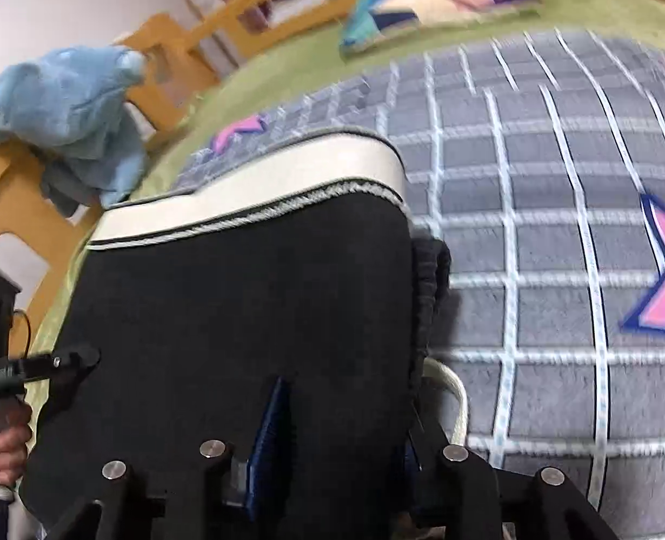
- the checked blanket at (546, 260) camera depth (inches): 5
- the spot at pixel (492, 317) range from camera (inches): 5
- the spot at pixel (100, 160)-the spot at pixel (557, 379) closer to camera: spot at pixel (557, 379)
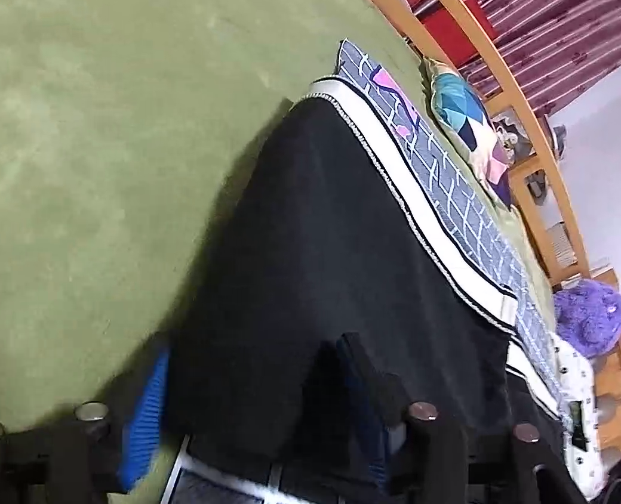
- the pants at (323, 250) camera depth (inches): 6
- the green bedspread at (24, 130) range from camera (inches): 4
- the spot at pixel (473, 43)-the spot at pixel (329, 280) closer to camera: spot at pixel (329, 280)
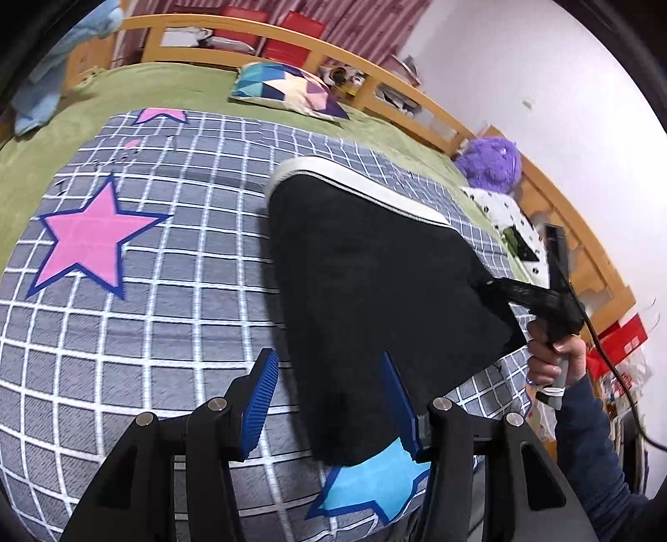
- the spot at pixel (377, 165) camera depth (inches): 22
- the spot at pixel (409, 446) range from camera (inches): 3
